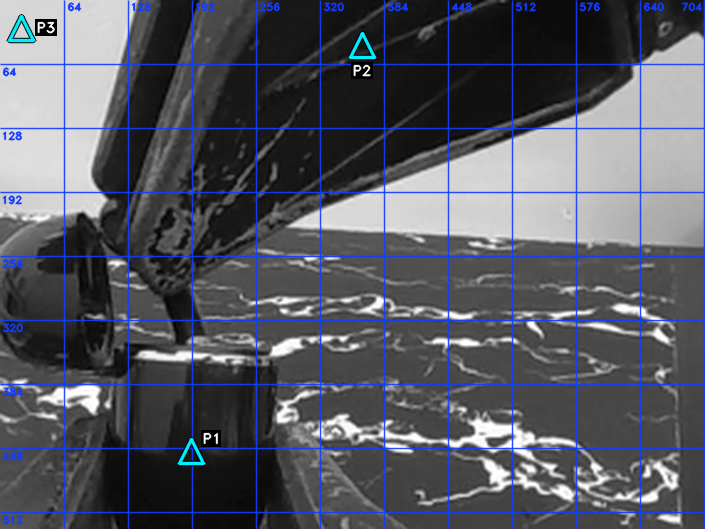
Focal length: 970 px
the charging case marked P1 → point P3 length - 81.9 cm
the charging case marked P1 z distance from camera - 11.9 cm
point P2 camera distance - 14.1 cm
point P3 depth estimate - 85.1 cm
